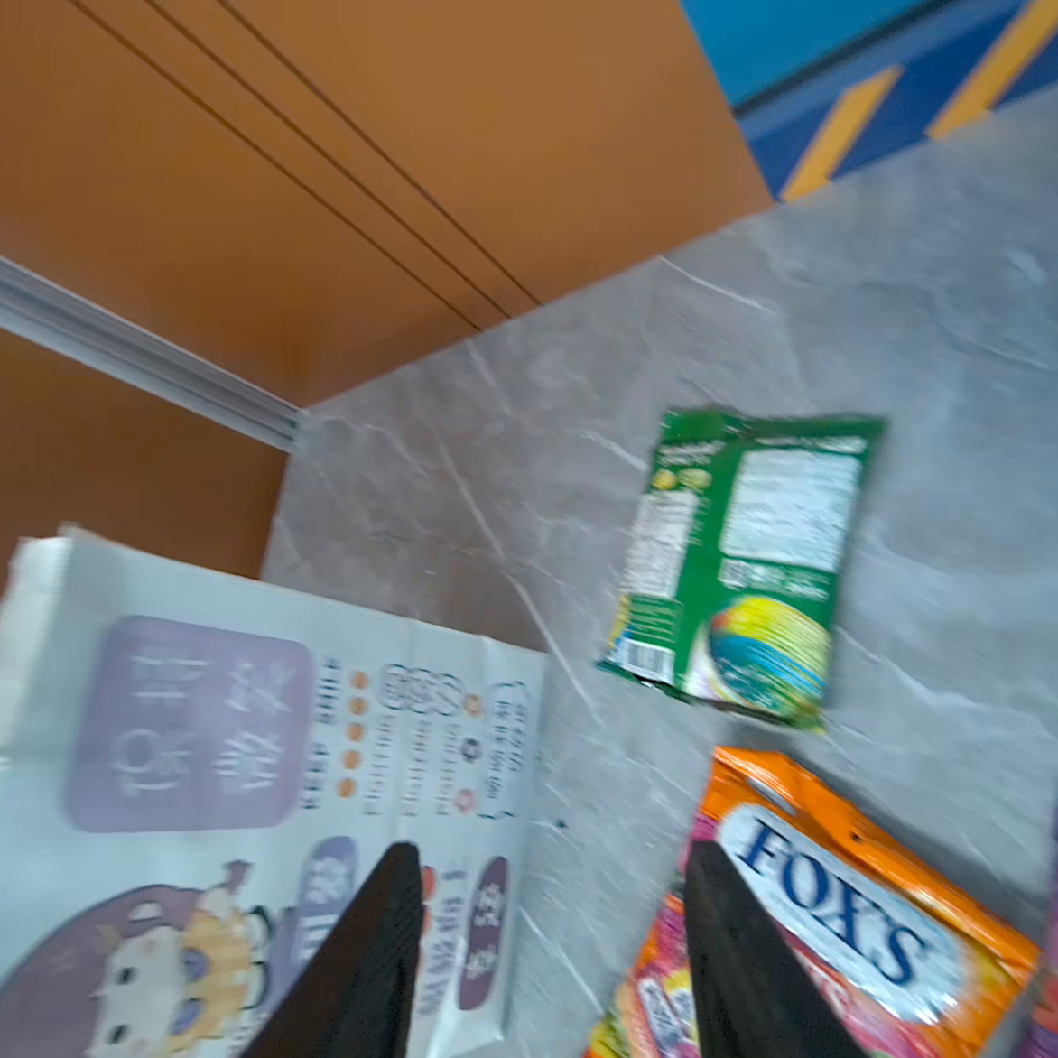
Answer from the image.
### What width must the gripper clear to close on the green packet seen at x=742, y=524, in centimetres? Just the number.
11.9

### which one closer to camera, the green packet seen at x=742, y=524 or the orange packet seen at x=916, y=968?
orange packet

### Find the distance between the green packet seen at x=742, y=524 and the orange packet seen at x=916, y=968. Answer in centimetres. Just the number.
18.7

